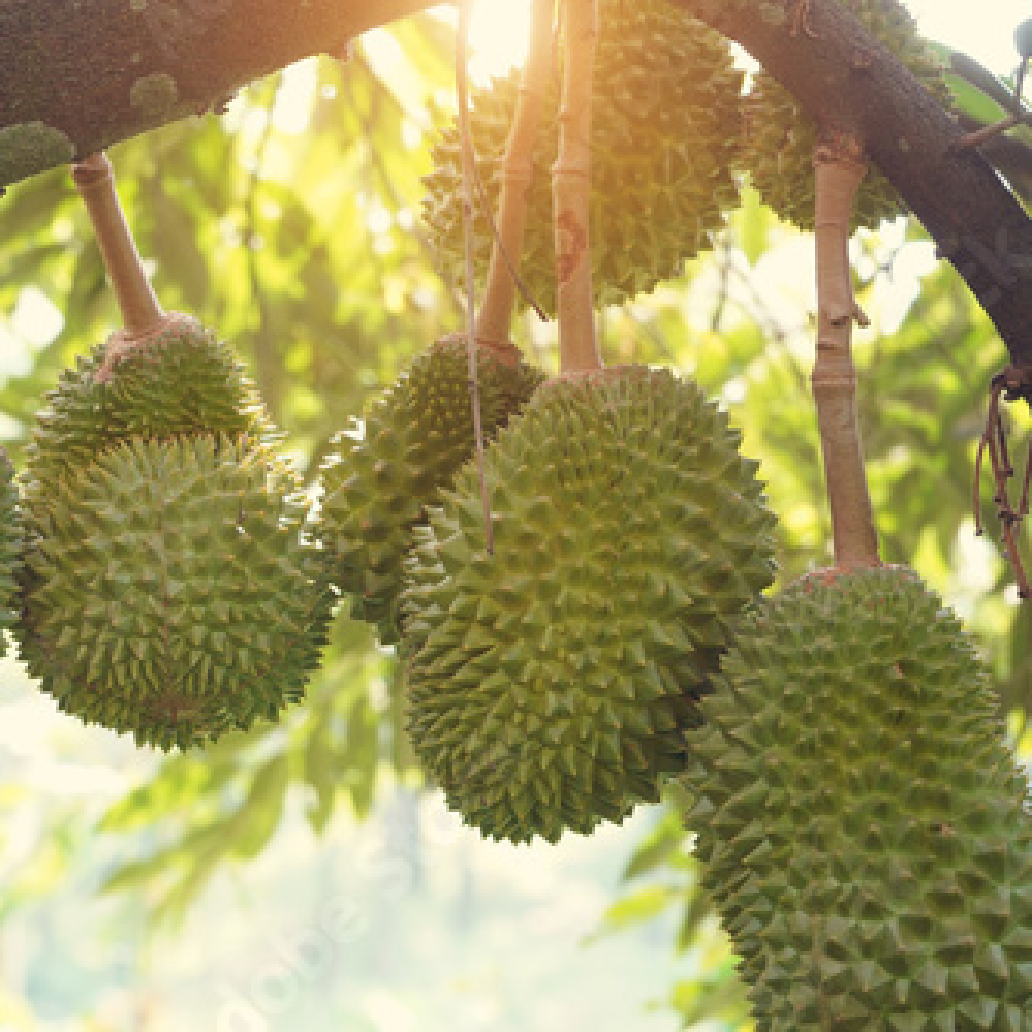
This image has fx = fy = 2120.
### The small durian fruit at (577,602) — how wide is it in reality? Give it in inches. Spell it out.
Six inches

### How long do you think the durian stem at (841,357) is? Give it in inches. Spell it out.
Eight inches

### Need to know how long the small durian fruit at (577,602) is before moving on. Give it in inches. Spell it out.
Nine inches

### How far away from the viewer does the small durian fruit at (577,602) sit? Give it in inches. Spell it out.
Thirty-eight inches

